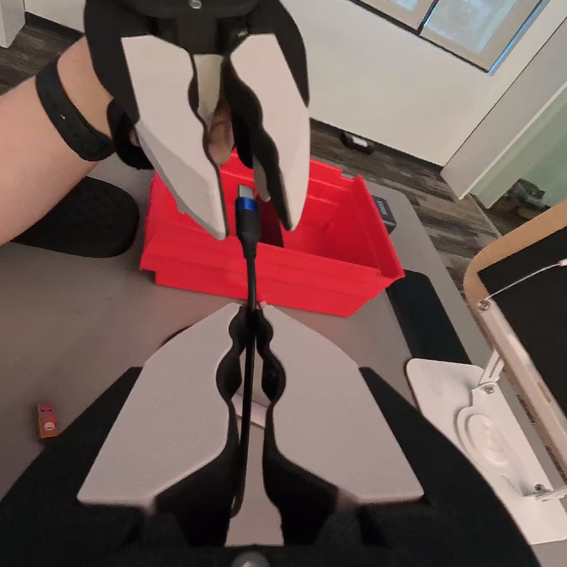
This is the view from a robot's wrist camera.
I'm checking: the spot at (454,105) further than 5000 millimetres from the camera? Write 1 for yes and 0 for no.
0

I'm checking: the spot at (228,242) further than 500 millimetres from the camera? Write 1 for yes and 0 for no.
0

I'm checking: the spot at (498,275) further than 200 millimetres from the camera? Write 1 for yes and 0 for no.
1

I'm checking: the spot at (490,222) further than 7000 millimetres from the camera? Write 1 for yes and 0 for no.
0

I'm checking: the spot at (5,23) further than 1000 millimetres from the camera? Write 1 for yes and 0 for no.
1

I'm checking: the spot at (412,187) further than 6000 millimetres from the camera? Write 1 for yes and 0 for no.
0

